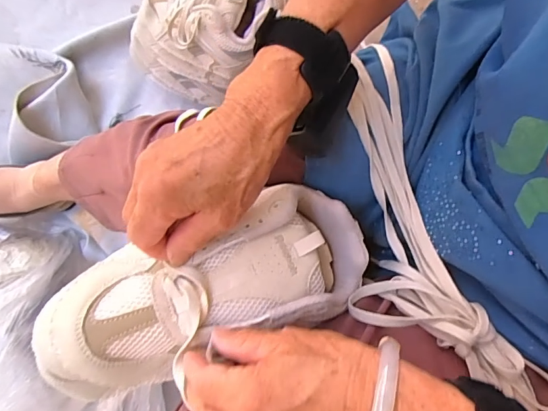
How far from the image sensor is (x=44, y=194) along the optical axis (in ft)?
1.907

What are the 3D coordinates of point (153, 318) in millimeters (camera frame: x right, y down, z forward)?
(-82, 77, 279)

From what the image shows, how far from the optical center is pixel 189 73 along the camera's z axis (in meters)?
0.619

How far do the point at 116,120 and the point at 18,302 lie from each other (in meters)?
0.341

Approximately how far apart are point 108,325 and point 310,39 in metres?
0.222

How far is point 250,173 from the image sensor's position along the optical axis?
9.51 inches

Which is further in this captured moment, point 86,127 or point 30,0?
point 30,0

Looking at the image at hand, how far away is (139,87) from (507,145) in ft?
2.173

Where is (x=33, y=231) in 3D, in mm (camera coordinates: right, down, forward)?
(-387, 41, 656)

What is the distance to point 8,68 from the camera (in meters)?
0.698

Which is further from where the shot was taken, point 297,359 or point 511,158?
point 511,158

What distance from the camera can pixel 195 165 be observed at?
0.235 m

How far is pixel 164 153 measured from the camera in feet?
0.800

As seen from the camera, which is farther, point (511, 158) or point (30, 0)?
point (30, 0)

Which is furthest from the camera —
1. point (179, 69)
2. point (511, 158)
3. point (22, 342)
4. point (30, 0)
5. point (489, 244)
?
point (30, 0)

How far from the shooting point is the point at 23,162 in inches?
25.23

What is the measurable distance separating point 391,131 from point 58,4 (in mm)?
758

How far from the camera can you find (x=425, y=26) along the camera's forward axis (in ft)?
1.118

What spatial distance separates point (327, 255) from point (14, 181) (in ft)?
1.619

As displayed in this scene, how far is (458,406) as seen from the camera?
19.6 cm

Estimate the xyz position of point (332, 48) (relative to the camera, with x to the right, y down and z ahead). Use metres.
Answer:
(0.035, -0.094, 0.243)

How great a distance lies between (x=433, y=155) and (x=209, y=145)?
181 millimetres

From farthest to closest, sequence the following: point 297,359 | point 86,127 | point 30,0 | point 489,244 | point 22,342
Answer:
point 30,0, point 86,127, point 22,342, point 489,244, point 297,359
